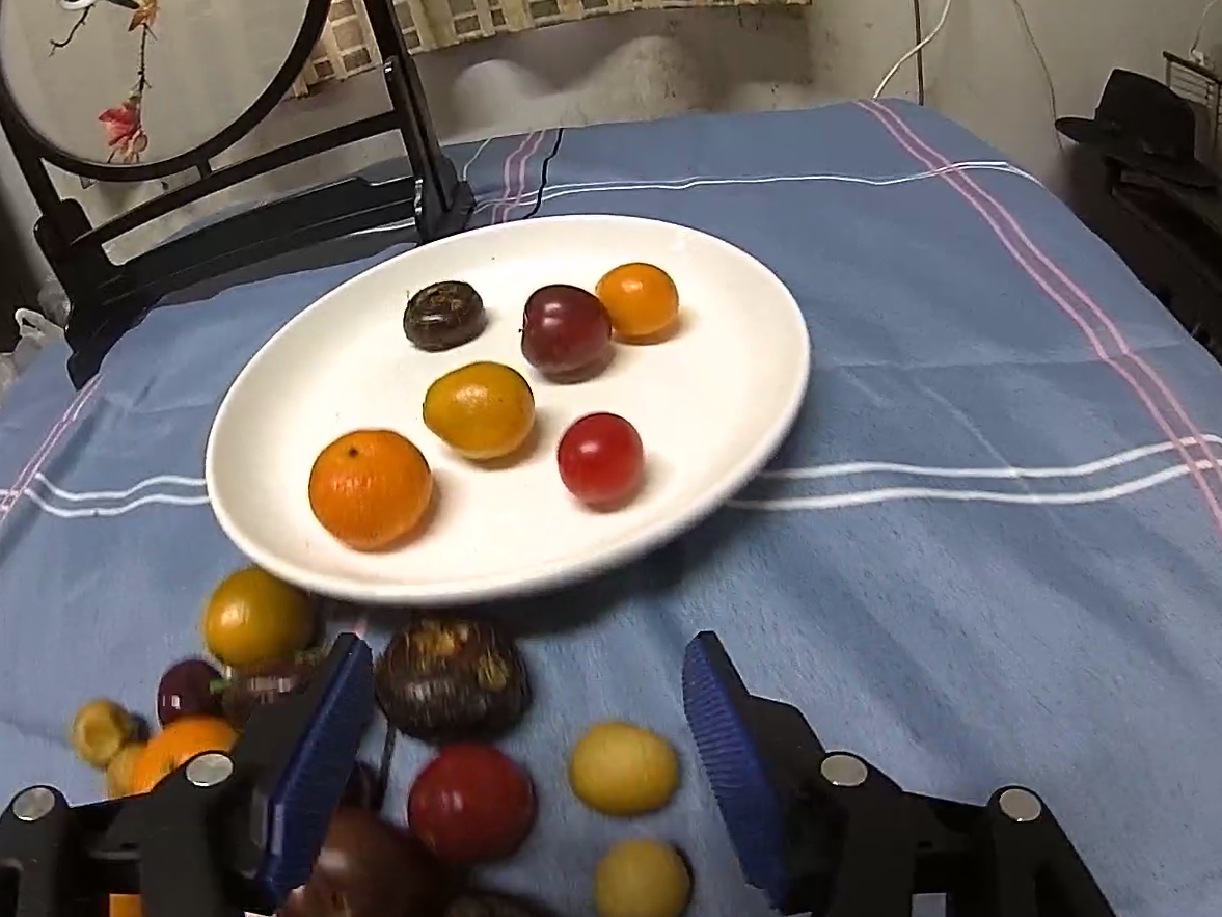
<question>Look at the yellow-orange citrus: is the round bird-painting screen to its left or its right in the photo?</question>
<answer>left</answer>
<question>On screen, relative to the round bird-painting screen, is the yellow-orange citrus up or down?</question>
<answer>down</answer>
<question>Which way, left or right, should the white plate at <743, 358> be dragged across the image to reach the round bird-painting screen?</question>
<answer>left</answer>
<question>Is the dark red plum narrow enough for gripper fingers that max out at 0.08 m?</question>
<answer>yes</answer>
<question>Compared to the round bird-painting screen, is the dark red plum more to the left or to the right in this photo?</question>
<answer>right</answer>
